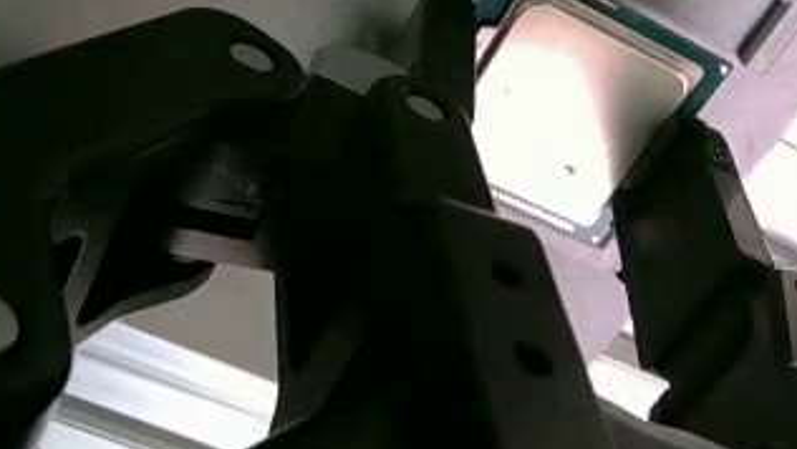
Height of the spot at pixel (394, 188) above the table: 8 centimetres
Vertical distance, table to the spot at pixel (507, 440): 11 centimetres
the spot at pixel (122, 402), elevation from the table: 0 centimetres
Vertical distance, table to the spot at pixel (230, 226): 7 centimetres
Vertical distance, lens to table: 16 centimetres
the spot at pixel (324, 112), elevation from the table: 6 centimetres
